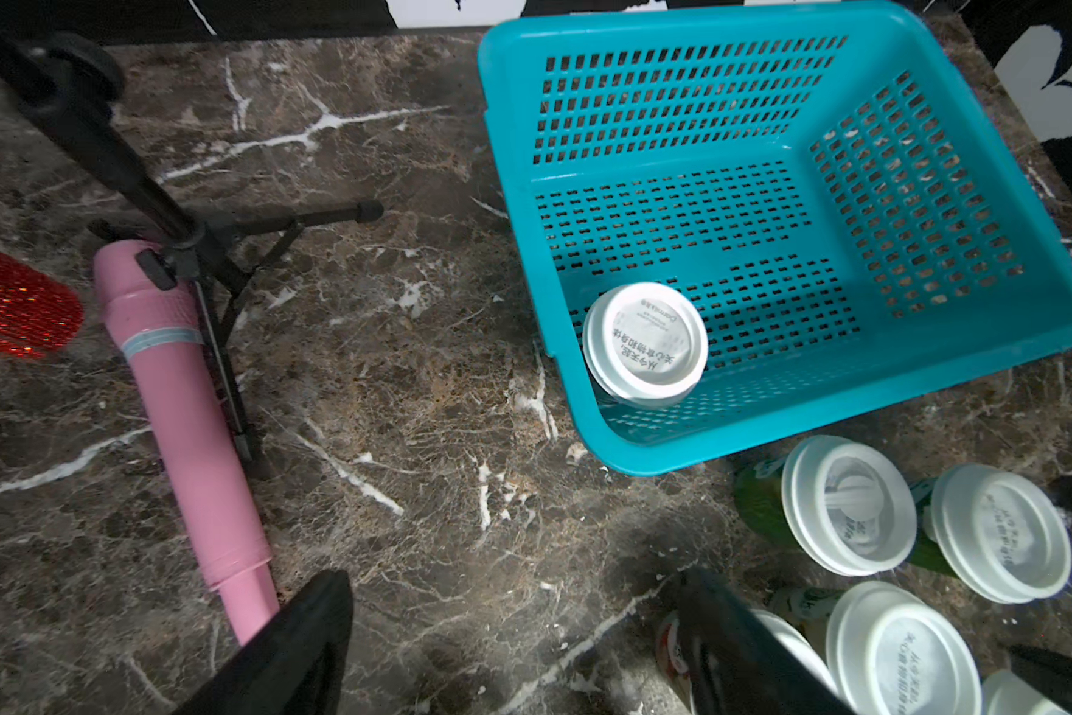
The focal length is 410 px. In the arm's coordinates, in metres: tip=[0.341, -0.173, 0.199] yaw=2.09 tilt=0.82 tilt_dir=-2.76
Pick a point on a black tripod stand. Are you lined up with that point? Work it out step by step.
Black tripod stand: pixel (64, 80)
Spot straight below the gripper: (474, 536)
Offset right in the image: about -0.156 m
Offset up in the image: about 0.150 m
Image right, in the arm's axes = (cos(yaw), sin(yaw)) = (cos(2.09), sin(2.09)) = (-0.496, 0.868)
Image up, in the arm's axes = (-sin(yaw), cos(yaw)) = (-0.868, -0.496)
Move = offset right * image right + offset up * image up = -0.156 * (-0.496, 0.868) + 0.150 * (-0.868, -0.496) = (-0.053, -0.210) m
Goal = tip + move = (0.341, -0.173) + (-0.053, -0.210) = (0.288, -0.383) m
Distance to move = sqrt((-0.053)^2 + (-0.210)^2) = 0.217 m
Lined up (within 0.02 m)? 0.217 >= 0.02, so no
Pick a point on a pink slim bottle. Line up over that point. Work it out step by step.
Pink slim bottle: pixel (149, 317)
Spot straight below the gripper: (474, 536)
Offset right in the image: about -0.192 m
Offset up in the image: about 0.114 m
Image right, in the arm's axes = (cos(yaw), sin(yaw)) = (cos(2.09), sin(2.09)) = (-0.496, 0.868)
Image up, in the arm's axes = (-sin(yaw), cos(yaw)) = (-0.868, -0.496)
Move = offset right * image right + offset up * image up = -0.192 * (-0.496, 0.868) + 0.114 * (-0.868, -0.496) = (-0.004, -0.223) m
Goal = tip + move = (0.341, -0.173) + (-0.004, -0.223) = (0.337, -0.396) m
Distance to move = sqrt((-0.004)^2 + (-0.223)^2) = 0.223 m
Lined up before the move (within 0.02 m)? 0.223 >= 0.02, so no
